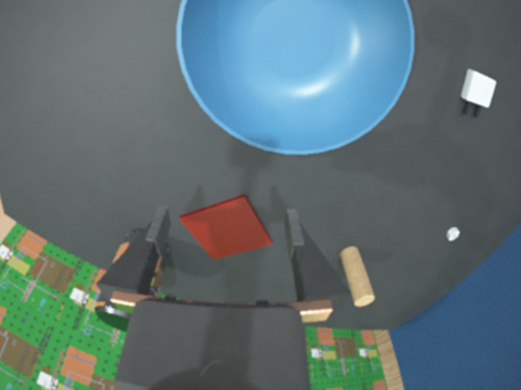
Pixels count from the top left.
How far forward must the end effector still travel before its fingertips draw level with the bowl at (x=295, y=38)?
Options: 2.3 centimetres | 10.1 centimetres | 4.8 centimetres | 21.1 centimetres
10.1 centimetres
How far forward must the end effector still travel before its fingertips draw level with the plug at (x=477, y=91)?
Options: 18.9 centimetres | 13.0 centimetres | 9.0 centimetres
9.0 centimetres
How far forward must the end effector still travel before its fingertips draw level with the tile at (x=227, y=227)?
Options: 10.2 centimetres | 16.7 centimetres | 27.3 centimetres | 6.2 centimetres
10.2 centimetres
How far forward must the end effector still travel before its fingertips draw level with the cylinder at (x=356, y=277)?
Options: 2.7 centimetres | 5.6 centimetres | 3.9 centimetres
5.6 centimetres
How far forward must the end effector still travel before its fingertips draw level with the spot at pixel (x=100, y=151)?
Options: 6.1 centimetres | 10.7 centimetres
10.7 centimetres
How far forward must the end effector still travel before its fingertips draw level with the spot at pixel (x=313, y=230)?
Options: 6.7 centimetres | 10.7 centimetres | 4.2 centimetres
10.7 centimetres
